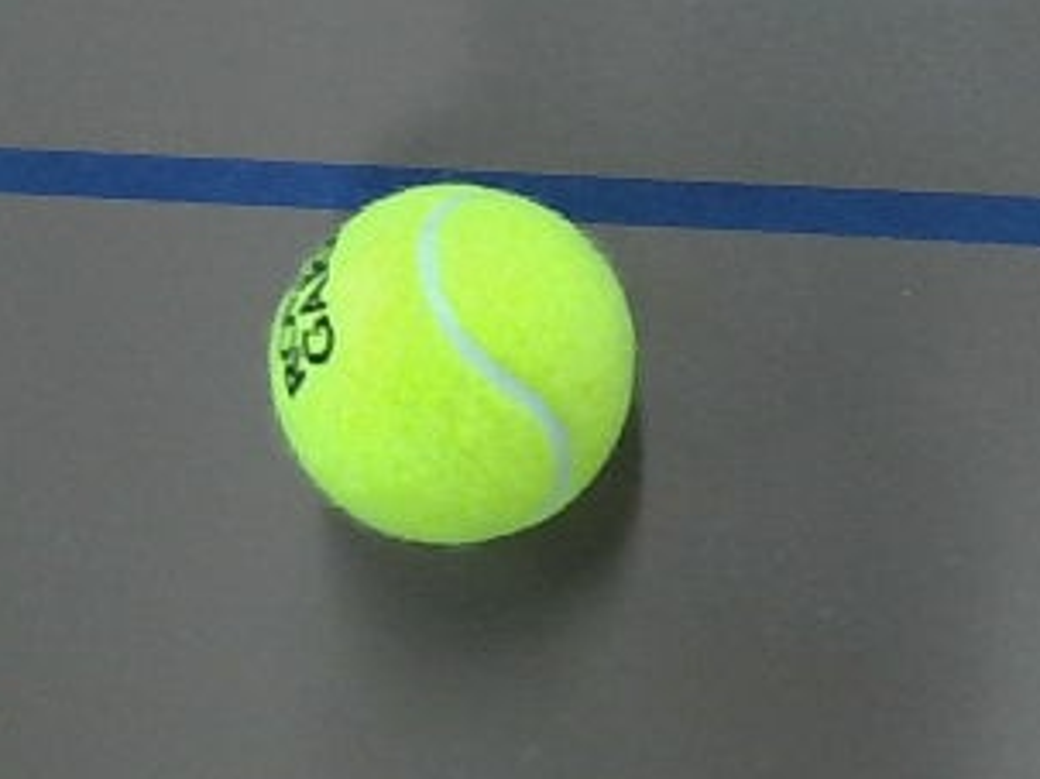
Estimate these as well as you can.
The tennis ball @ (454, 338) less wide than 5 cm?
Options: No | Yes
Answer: No
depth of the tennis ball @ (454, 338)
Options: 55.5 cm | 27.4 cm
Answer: 27.4 cm
